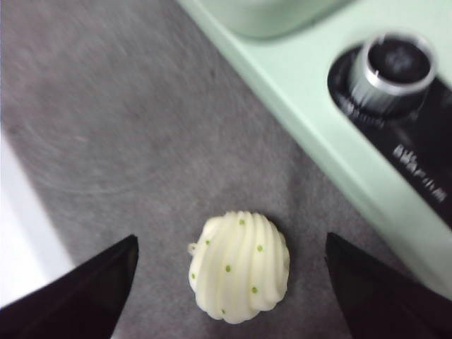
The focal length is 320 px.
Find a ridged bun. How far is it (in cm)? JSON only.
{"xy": [240, 265], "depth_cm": 16.1}
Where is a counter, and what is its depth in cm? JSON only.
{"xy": [106, 126], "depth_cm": 22.1}
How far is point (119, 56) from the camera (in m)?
0.237
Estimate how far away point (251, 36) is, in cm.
16.3
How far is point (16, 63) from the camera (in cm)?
24.1
